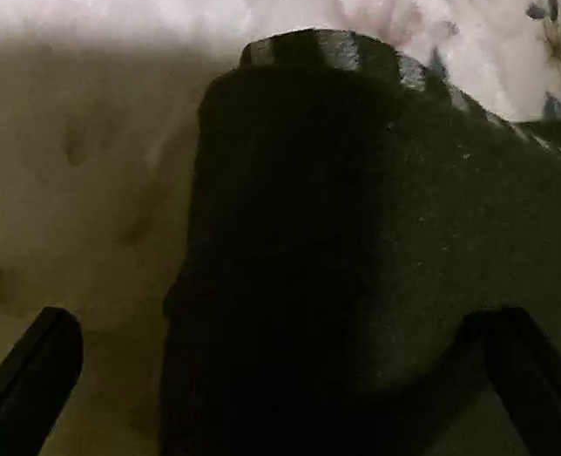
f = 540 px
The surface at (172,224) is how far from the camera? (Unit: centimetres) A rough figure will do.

It's about 14cm away.

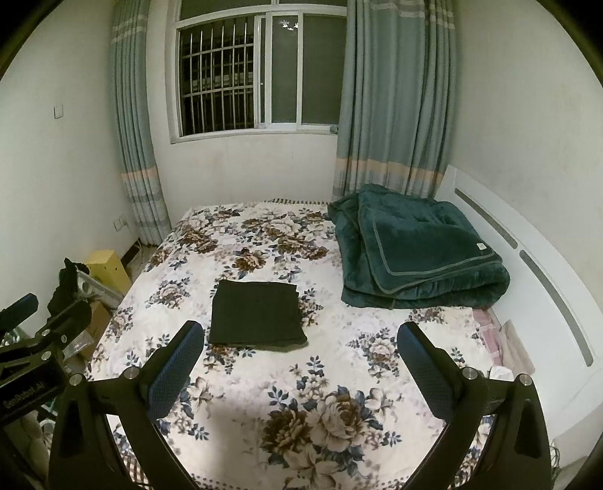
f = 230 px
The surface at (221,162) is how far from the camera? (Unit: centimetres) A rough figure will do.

It's about 165cm away.

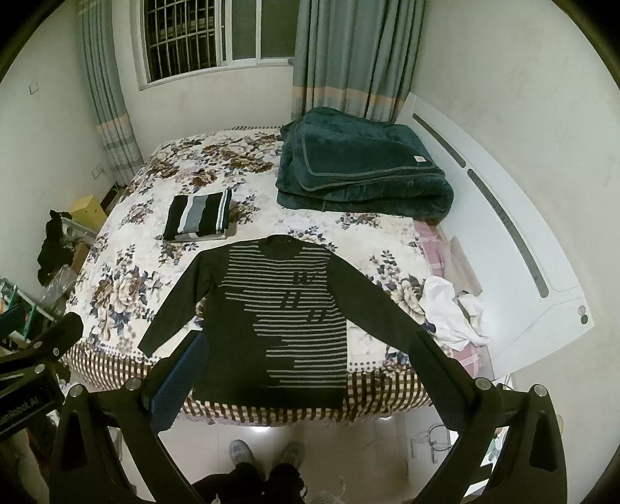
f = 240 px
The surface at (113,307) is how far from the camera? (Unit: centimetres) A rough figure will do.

It's about 70cm away.

